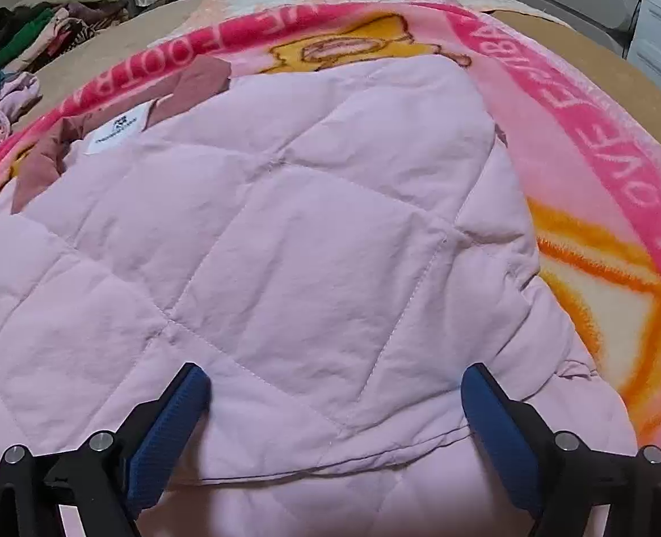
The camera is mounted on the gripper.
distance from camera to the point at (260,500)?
Around 88 mm
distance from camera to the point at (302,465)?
Around 92 mm
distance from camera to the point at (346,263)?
Around 111 mm
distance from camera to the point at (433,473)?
Around 89 mm
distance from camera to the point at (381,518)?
Around 83 mm
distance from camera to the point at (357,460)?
Around 90 mm
